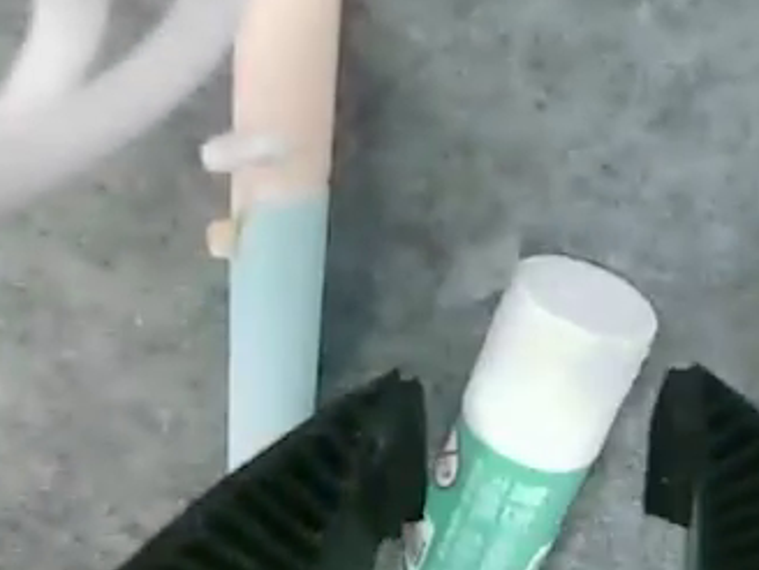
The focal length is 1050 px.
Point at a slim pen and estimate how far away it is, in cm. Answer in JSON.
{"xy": [285, 75], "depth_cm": 12.2}
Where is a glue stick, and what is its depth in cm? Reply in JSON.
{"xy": [500, 515], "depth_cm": 14.2}
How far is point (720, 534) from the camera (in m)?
0.102
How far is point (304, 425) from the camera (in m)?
0.121
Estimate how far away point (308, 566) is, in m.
0.100
